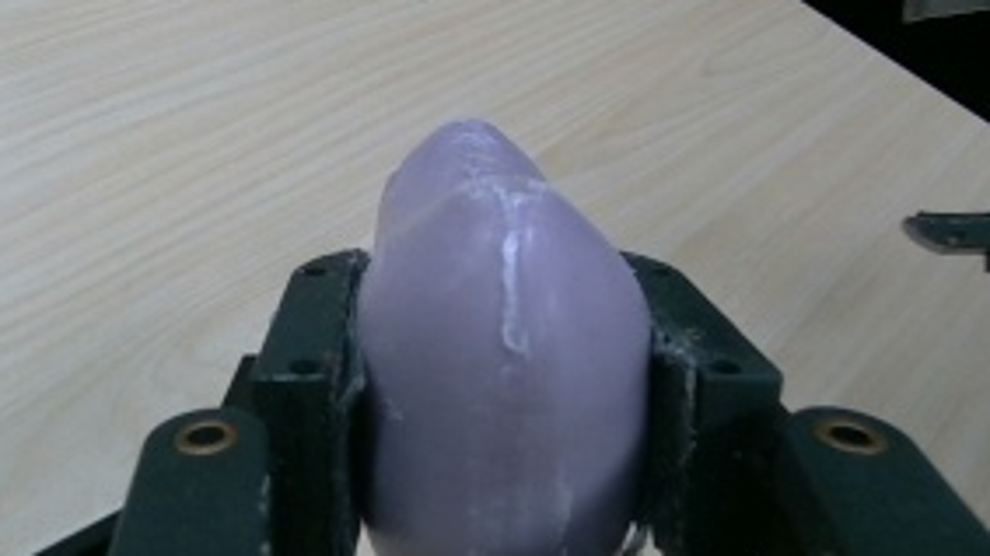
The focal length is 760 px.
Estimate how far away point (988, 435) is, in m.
0.292
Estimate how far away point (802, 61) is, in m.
0.440
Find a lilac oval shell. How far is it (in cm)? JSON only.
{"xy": [505, 319], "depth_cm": 7.2}
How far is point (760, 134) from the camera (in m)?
0.387
